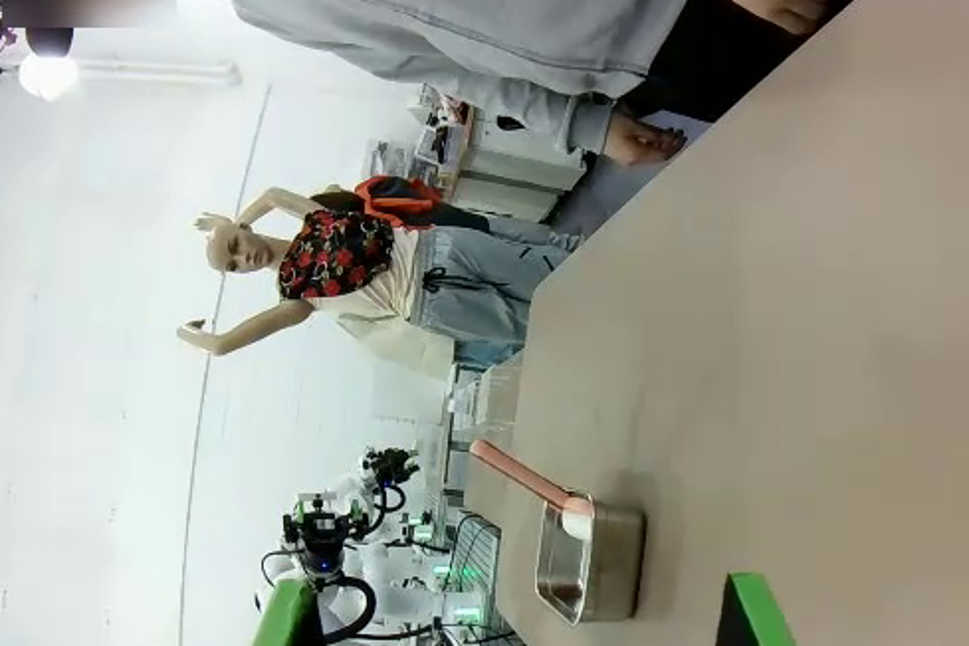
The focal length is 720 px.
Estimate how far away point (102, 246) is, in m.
3.858
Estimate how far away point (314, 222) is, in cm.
193.7
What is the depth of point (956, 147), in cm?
32.0
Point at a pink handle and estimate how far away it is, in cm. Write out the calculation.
Location: (528, 480)
Edges: (474, 444), (568, 503)
Size in the image = sqrt((568 - 474)**2 + (503 - 444)**2) = 111 px
Physical size ~ 11.1 cm
Depth = focal length * physical size / size in the image = 720 * 11.1 / 111 = 72.0 cm
